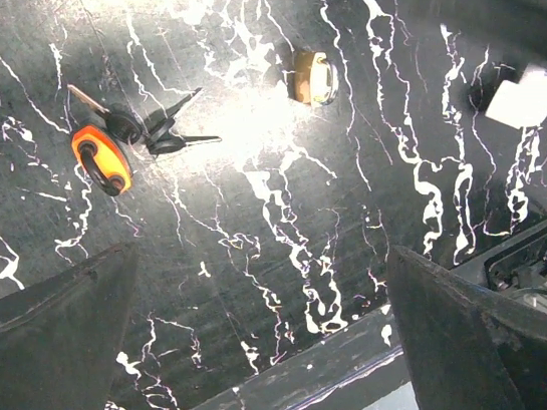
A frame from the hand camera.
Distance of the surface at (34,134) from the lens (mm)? 277 mm
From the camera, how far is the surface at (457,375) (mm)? 96 mm
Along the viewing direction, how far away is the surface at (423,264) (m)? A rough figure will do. 0.12 m
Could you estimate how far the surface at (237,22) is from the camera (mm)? 297 mm
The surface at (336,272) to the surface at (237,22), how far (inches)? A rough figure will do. 9 in
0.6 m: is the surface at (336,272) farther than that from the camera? no
